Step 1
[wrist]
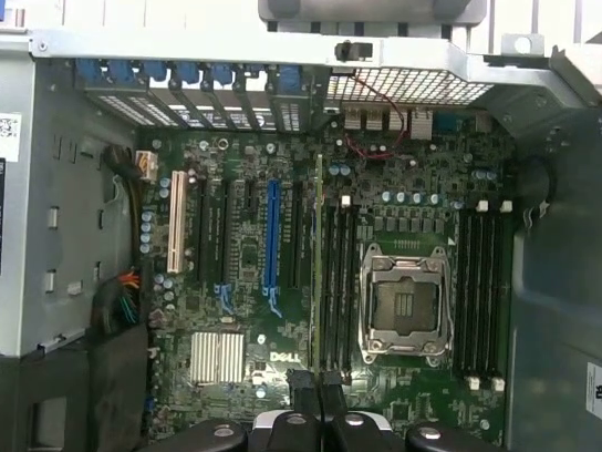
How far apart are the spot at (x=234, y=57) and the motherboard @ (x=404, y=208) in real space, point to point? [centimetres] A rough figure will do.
The estimated distance from the motherboard @ (x=404, y=208) to the spot at (x=234, y=57) is 21 cm.
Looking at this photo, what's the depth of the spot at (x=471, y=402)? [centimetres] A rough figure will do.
Looking through the camera, the spot at (x=471, y=402) is about 38 cm away.
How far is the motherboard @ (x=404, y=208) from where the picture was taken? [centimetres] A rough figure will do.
From the lens, the motherboard @ (x=404, y=208) is about 38 cm away.
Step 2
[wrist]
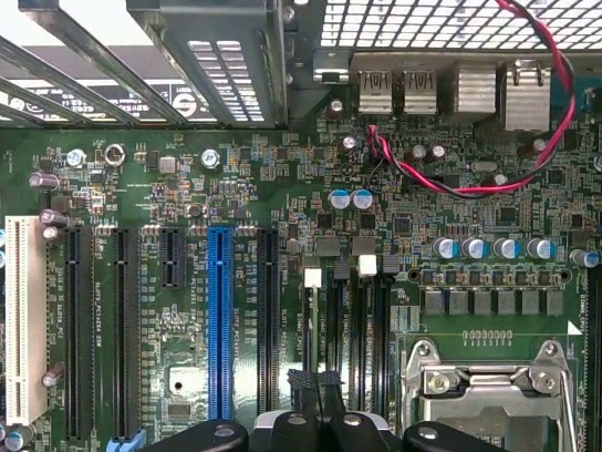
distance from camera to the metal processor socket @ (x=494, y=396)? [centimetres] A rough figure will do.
The range from the camera to the metal processor socket @ (x=494, y=396) is 19 cm.
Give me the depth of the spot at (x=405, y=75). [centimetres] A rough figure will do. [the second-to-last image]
The camera sees the spot at (x=405, y=75) at a depth of 28 cm.
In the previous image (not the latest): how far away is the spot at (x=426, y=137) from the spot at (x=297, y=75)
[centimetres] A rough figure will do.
The 3D distance between the spot at (x=297, y=75) and the spot at (x=426, y=137) comes to 14 cm.
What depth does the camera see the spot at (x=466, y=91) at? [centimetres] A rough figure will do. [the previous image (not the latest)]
From where the picture was taken, the spot at (x=466, y=91) is about 31 cm away.
